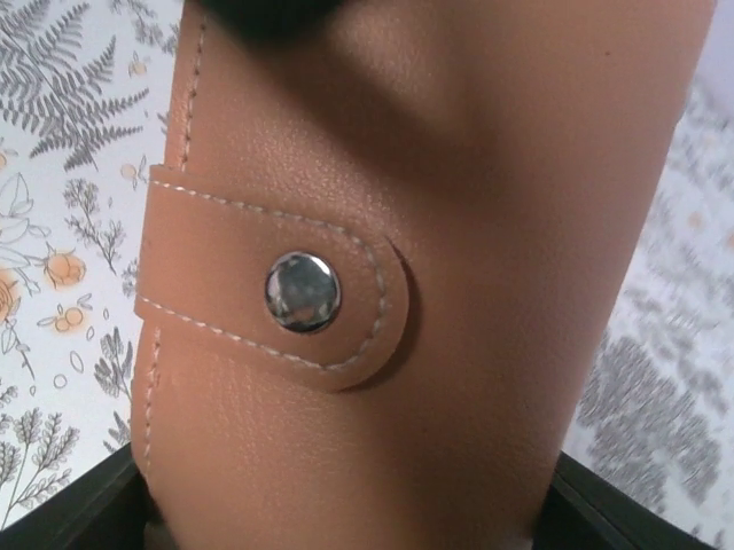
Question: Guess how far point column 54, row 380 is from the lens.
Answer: The camera sees point column 54, row 380 at a depth of 22.3 centimeters.

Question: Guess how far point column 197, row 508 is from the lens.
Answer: The camera sees point column 197, row 508 at a depth of 6.8 centimeters.

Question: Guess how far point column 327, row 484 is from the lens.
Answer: The camera sees point column 327, row 484 at a depth of 6.4 centimeters.

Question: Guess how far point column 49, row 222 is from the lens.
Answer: The camera sees point column 49, row 222 at a depth of 24.6 centimeters.

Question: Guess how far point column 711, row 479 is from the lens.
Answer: The camera sees point column 711, row 479 at a depth of 32.7 centimeters.

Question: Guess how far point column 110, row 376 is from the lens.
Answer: The camera sees point column 110, row 376 at a depth of 23.1 centimeters.

